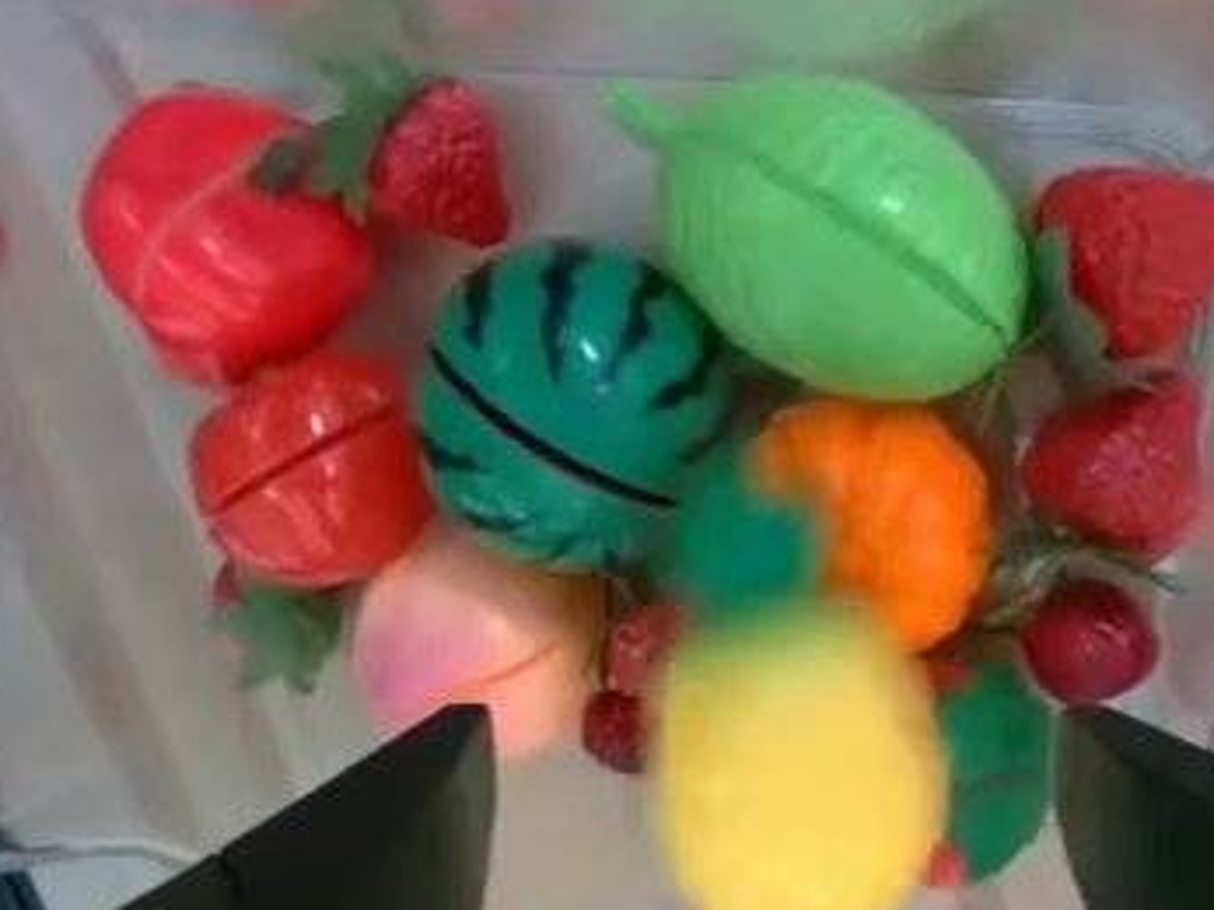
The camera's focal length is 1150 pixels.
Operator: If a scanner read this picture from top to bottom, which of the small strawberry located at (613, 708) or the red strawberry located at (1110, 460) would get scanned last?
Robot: the small strawberry
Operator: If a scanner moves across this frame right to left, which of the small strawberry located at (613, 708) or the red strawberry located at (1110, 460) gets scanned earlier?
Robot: the red strawberry
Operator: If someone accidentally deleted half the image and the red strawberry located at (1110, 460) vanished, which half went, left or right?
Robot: right
